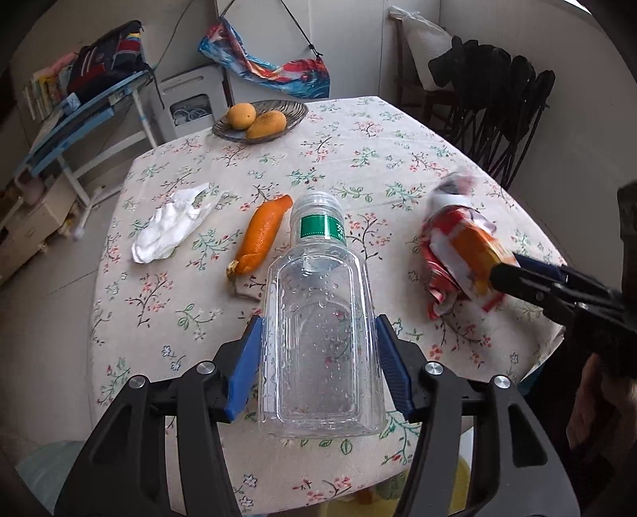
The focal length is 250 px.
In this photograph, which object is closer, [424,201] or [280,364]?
[280,364]

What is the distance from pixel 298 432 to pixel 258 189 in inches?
9.12

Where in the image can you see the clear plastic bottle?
[320,317]

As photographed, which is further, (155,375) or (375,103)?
(375,103)

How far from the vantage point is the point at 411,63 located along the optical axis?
946mm

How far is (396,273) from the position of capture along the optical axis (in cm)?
18.6

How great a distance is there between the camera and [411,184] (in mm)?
250

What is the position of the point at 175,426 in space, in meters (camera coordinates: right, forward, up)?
(-0.097, 0.118, -0.115)

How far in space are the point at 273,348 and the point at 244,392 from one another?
0.03 metres

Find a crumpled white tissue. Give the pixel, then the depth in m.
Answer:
(169, 230), 0.204 m

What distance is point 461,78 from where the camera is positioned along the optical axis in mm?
658

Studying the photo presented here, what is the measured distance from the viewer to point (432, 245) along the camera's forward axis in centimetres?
16.5

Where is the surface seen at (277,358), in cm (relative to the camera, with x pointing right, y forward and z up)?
(-1.9, 10.9, -4.8)

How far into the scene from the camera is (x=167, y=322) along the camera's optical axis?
16.5 centimetres

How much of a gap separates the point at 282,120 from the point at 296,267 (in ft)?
0.87

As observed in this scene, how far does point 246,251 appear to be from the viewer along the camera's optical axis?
185mm

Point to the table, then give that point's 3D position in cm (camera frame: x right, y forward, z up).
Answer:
(131,222), at (-22.7, 23.5, 4.4)

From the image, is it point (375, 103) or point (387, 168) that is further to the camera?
point (375, 103)

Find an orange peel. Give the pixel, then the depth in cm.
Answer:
(260, 234), 19.4 cm

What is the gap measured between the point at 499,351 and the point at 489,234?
3.47 inches

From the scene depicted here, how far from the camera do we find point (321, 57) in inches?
35.48
